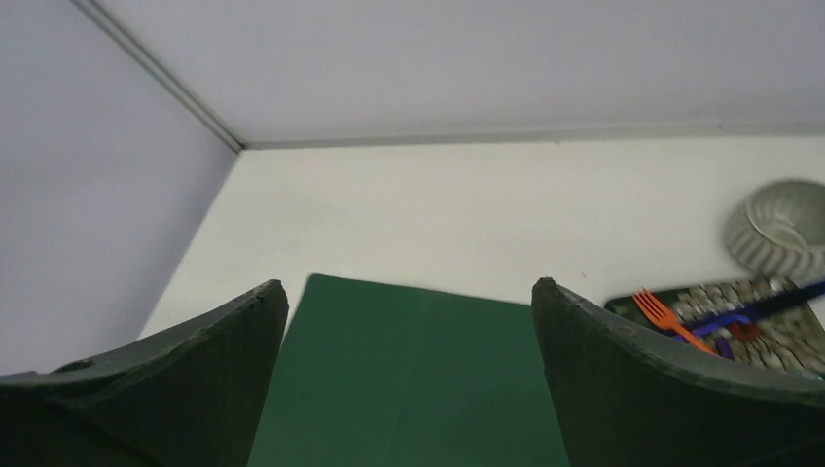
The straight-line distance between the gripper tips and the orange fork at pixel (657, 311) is 42.5 centimetres.
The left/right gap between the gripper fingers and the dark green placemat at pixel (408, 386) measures 0.6 centimetres left.
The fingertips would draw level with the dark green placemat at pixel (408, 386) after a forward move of 11.7 centimetres.
